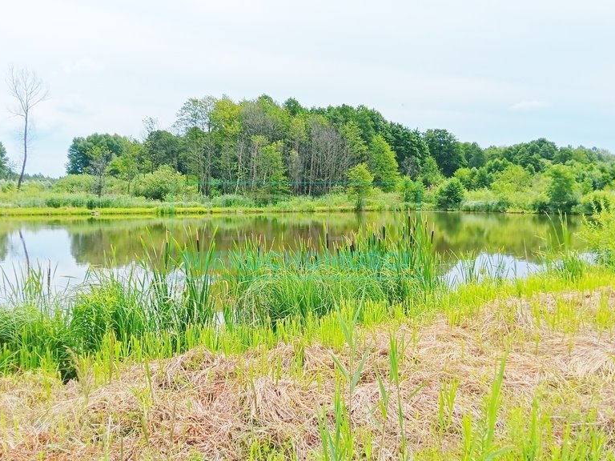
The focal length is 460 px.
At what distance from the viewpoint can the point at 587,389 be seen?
98.3 inches

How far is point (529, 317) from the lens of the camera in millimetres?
3904

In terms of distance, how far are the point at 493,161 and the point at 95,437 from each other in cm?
4755

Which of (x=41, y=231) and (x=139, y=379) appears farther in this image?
(x=41, y=231)

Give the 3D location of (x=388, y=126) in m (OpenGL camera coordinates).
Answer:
(5.46, 7.04, -31.15)

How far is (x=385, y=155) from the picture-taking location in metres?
24.9

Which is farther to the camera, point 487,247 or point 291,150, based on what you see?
point 291,150

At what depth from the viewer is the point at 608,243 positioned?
8.16 metres

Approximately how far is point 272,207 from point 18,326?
25.0 metres

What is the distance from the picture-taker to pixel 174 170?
38963 millimetres

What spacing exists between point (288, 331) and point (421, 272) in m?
2.40

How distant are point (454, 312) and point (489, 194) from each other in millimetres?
33220

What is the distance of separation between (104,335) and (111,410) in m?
1.88

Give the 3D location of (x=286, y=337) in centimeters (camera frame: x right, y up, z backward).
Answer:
(-17, -83, -359)

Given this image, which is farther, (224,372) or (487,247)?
(487,247)

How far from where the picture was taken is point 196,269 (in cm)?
502

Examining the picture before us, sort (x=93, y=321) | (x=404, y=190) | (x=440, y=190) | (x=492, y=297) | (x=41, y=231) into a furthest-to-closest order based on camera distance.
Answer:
(x=440, y=190)
(x=404, y=190)
(x=41, y=231)
(x=492, y=297)
(x=93, y=321)

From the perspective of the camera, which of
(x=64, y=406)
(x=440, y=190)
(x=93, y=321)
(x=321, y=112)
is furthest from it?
(x=321, y=112)

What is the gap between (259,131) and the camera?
109ft

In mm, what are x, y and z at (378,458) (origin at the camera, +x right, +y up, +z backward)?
(301, -972, -1968)

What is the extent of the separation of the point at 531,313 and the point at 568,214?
31697mm

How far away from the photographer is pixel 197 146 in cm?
3749

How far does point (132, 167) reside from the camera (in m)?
40.2
